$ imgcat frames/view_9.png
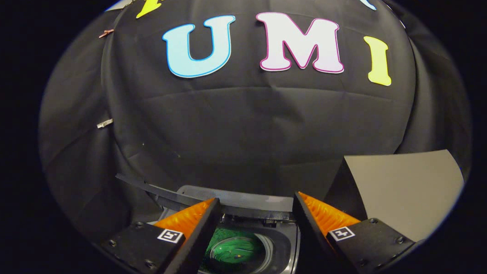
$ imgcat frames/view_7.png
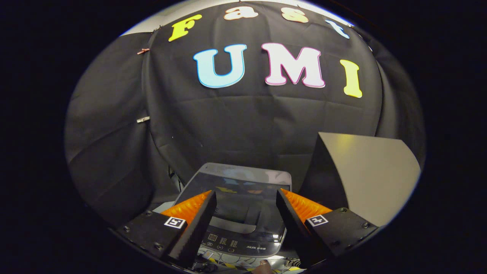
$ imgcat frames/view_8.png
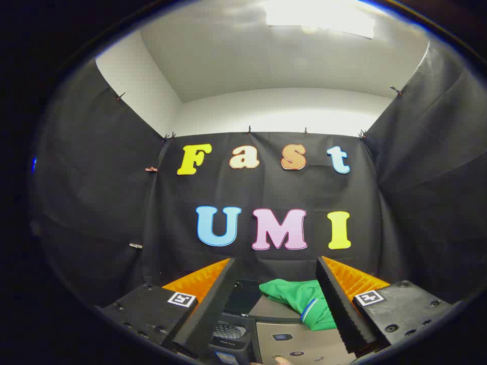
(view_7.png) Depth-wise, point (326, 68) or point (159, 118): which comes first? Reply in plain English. From the camera's viewpoint, the closer of point (326, 68) and point (159, 118) is point (326, 68).
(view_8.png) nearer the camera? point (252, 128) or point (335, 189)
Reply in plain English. Between point (252, 128) and point (335, 189), the one more in the foreground is point (335, 189).
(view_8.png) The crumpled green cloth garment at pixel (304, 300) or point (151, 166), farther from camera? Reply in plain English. Out of the crumpled green cloth garment at pixel (304, 300) and point (151, 166), the one further from the camera is point (151, 166).
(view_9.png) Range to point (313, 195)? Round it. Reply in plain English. Measured from the camera, point (313, 195) is 75 cm away.
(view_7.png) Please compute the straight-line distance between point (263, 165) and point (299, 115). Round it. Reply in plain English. The distance of point (263, 165) from point (299, 115) is about 43 cm.
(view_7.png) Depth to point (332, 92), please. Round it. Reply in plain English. Point (332, 92) appears at a camera distance of 54 cm.
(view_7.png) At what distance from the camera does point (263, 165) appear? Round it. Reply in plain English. The camera sees point (263, 165) at a depth of 80 cm.
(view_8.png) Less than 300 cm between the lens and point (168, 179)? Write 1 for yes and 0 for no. 1
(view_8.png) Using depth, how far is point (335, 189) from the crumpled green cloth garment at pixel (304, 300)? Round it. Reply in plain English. Between point (335, 189) and the crumpled green cloth garment at pixel (304, 300), the distance is 97 cm.
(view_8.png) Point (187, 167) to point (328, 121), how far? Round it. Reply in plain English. The straight-line distance between point (187, 167) and point (328, 121) is 146 cm.
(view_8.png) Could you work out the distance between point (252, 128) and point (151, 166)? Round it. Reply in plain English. The vector from point (252, 128) to point (151, 166) has a length of 103 cm.
